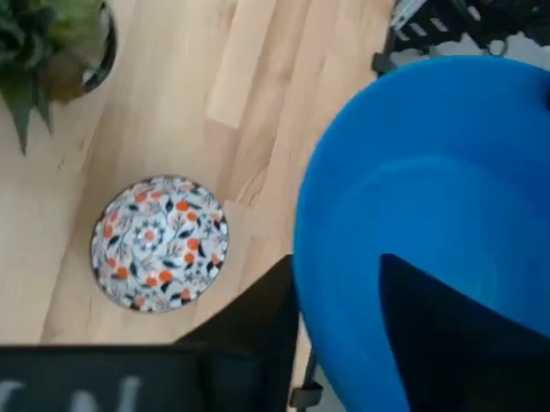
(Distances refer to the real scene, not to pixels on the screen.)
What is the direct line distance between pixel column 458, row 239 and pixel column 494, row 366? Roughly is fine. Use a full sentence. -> The actual distance between pixel column 458, row 239 and pixel column 494, row 366 is close to 0.10 meters.
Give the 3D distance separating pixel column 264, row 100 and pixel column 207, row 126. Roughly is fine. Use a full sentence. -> The distance of pixel column 264, row 100 from pixel column 207, row 126 is about 0.08 meters.
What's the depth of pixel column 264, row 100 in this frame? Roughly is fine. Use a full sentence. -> The camera's distance to pixel column 264, row 100 comes out to 0.44 meters.
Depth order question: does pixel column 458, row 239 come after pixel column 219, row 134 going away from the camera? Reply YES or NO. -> NO
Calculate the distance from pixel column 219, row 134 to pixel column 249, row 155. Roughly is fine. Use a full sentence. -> The real-world distance between pixel column 219, row 134 and pixel column 249, row 155 is approximately 0.04 meters.
